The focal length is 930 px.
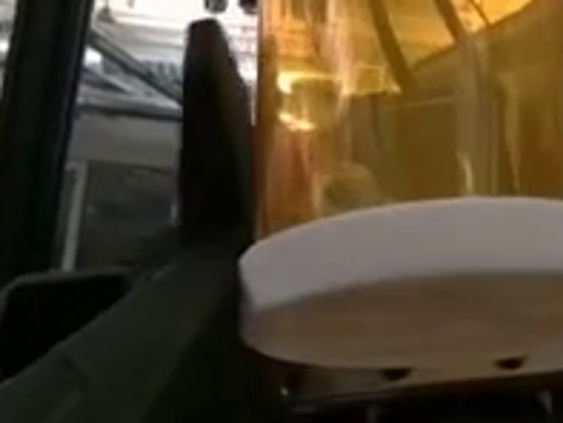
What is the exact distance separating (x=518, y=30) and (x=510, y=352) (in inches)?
1.38

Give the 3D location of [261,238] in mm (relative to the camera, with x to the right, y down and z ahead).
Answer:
(-2, 3, 101)

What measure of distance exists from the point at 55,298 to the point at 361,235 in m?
0.124

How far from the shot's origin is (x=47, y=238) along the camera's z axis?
20.88 inches

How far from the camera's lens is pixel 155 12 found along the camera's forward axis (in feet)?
15.677

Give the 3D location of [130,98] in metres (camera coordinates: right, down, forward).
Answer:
(-0.761, -0.580, 4.737)

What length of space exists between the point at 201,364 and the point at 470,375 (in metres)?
0.041

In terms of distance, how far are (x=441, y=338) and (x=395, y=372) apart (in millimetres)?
19

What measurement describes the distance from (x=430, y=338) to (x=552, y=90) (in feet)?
0.097

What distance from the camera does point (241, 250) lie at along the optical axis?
0.343 feet

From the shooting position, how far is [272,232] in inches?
3.86

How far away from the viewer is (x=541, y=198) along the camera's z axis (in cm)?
9.4

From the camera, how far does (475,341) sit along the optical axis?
9.7 cm

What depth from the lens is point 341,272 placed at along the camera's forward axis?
0.085 meters

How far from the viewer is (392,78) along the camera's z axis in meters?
0.097

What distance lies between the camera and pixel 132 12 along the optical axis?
4.757m

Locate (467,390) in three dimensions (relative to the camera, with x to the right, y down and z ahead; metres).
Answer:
(0.025, 0.023, 0.123)

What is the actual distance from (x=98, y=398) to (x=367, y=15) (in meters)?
0.052
